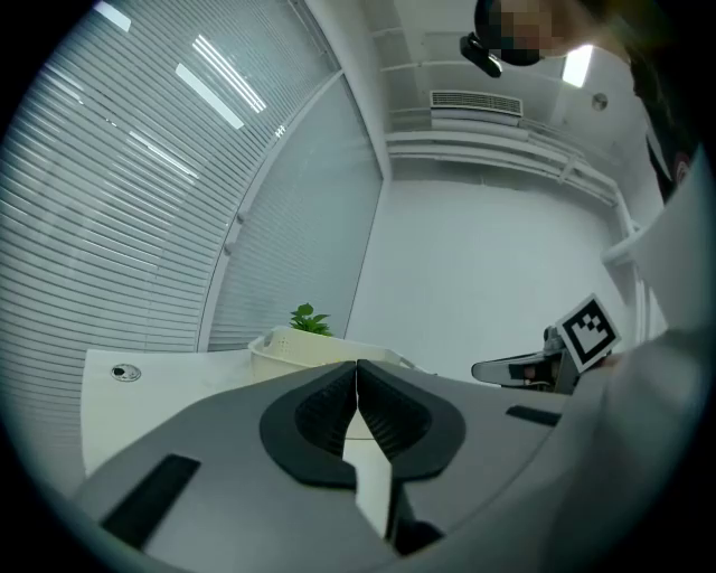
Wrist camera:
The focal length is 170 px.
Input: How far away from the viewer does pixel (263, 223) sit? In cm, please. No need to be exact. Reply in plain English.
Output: The distance between the lens and pixel (263, 223) is 54 cm.
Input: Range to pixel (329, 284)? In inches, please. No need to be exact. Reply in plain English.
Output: From where the picture was taken, pixel (329, 284) is about 41 in away.
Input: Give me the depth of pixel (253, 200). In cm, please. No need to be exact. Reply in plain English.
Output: Measured from the camera, pixel (253, 200) is 48 cm away.
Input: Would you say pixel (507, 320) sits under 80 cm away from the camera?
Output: no
